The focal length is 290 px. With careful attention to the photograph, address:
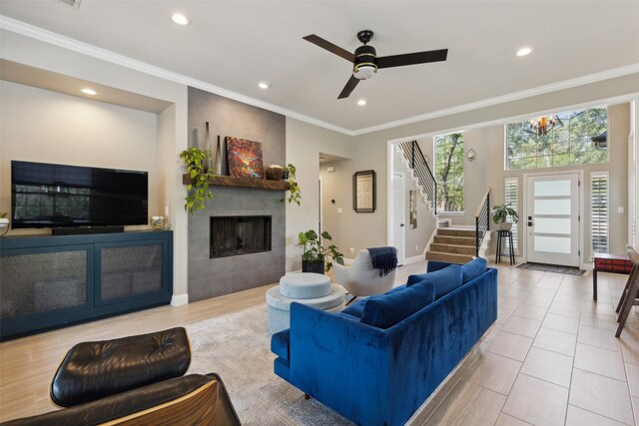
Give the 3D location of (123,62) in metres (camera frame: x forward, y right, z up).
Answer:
(3.38, -2.30, 1.77)

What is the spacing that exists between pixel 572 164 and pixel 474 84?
410 centimetres

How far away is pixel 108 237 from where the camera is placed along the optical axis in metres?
3.33

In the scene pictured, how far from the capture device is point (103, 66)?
10.7ft

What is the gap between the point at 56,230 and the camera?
3111 mm

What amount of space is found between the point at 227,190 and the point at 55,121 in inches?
83.6

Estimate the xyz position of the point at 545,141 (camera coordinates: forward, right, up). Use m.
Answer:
(6.69, 5.26, 1.67)

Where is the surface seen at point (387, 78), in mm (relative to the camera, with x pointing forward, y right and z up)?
(3801, 904, 1781)

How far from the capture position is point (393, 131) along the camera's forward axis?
5828mm

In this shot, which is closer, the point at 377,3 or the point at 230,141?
the point at 377,3

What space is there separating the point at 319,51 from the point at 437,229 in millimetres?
6209

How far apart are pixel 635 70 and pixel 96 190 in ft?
21.9

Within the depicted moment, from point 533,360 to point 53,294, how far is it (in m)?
4.68

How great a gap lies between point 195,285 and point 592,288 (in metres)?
6.06

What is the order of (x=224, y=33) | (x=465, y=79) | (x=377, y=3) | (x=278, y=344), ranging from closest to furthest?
(x=278, y=344), (x=377, y=3), (x=224, y=33), (x=465, y=79)

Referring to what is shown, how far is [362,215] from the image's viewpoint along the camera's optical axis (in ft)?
20.9

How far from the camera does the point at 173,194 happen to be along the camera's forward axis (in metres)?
3.84

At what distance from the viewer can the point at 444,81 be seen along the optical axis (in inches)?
154

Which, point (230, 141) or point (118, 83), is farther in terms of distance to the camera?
point (230, 141)

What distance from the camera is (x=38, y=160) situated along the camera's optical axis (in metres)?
3.33

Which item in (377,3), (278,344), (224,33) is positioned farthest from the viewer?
(224,33)

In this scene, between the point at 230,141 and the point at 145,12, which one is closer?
the point at 145,12

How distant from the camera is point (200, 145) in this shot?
4066 millimetres
